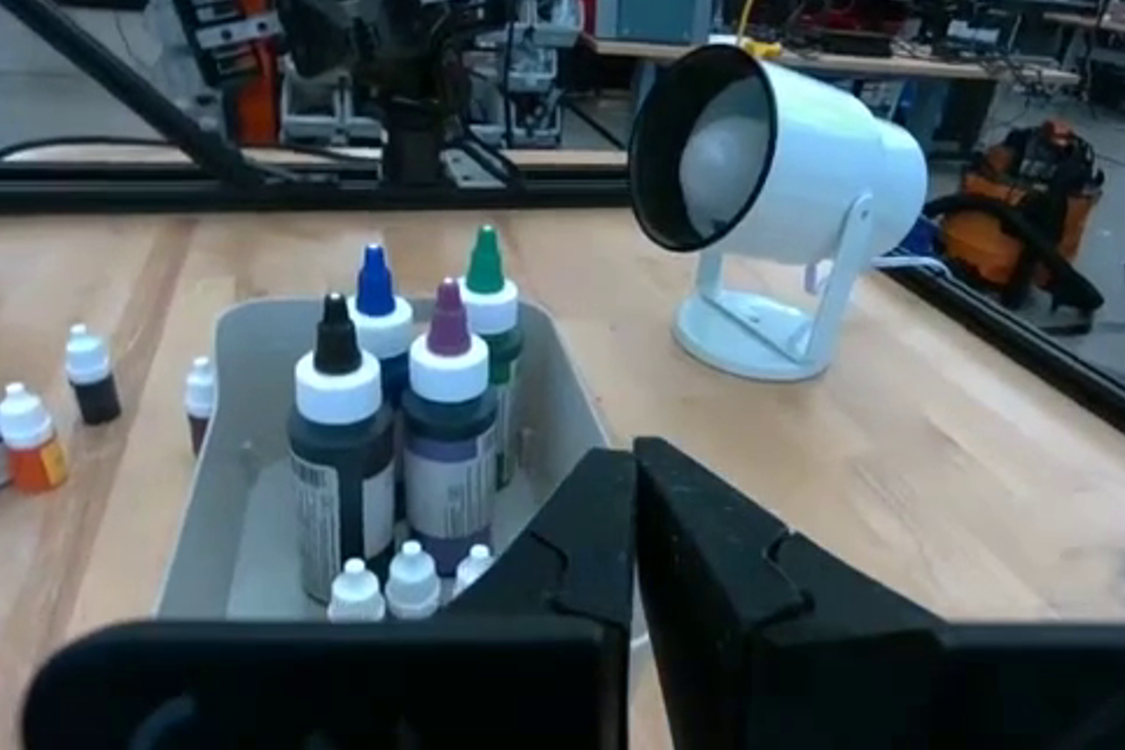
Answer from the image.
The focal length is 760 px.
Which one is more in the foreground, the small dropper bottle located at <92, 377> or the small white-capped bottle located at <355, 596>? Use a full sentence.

Of the two, the small dropper bottle located at <92, 377> and the small white-capped bottle located at <355, 596>, the one nearest the camera is the small white-capped bottle.

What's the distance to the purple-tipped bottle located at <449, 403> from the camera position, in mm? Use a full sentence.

The purple-tipped bottle located at <449, 403> lies at roughly 260 mm from the camera.

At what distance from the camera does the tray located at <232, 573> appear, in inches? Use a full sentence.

Along the camera's viewing axis, the tray located at <232, 573> is 11.2 in out.

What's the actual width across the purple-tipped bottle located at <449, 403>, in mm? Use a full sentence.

A gripper closing on the purple-tipped bottle located at <449, 403> needs an opening of about 31 mm.

